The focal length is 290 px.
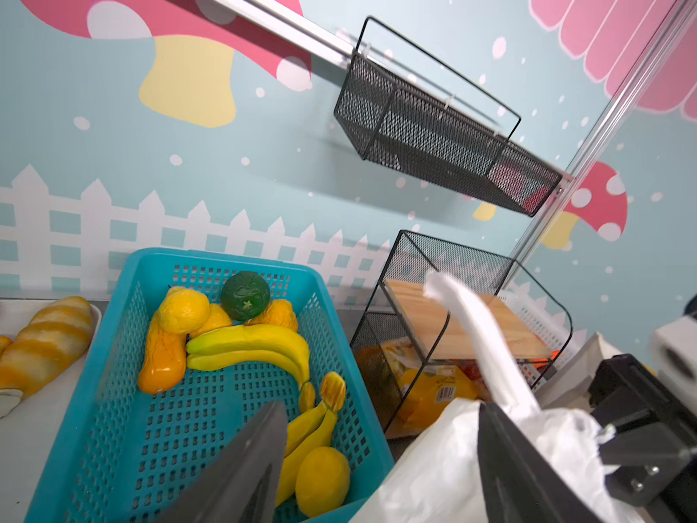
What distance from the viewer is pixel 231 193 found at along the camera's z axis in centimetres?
48.7

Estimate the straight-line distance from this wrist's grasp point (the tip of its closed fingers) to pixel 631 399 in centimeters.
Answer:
21.7

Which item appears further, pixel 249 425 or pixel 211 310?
pixel 211 310

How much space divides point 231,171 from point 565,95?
71.5cm

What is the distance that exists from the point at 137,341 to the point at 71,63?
11.93 inches

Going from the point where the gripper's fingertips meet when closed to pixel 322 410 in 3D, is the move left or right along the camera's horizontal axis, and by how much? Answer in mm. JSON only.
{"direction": "left", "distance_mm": 39}

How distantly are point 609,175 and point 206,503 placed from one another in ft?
3.060

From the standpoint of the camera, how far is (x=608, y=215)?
0.649 meters

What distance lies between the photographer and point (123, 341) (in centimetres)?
34.0

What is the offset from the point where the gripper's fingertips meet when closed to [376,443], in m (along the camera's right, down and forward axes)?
(0.022, 0.133, 0.221)

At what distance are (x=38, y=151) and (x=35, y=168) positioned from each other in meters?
0.021

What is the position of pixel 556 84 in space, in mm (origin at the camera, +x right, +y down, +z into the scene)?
(451, -358, 577)

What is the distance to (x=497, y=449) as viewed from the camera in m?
0.076

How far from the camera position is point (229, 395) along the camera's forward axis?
41.2 cm

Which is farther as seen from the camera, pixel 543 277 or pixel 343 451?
pixel 543 277

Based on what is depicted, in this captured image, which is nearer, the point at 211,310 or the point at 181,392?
the point at 181,392

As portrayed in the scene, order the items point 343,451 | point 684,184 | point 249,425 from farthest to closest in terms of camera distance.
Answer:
point 684,184, point 343,451, point 249,425

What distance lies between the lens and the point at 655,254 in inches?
22.32

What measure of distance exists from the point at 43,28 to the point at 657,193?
3.390ft

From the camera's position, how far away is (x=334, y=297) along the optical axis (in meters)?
0.682

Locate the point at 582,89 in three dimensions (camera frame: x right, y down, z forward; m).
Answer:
(0.538, -0.369, 0.607)

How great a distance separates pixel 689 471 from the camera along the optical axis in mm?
168

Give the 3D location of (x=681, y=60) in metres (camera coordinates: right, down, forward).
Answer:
(0.732, -0.412, 0.552)

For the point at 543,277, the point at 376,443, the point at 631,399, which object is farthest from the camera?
the point at 543,277

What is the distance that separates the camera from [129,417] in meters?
0.354

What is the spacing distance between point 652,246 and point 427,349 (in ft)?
2.029

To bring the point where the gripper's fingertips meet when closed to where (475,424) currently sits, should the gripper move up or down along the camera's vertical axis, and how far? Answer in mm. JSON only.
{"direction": "down", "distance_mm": 36}
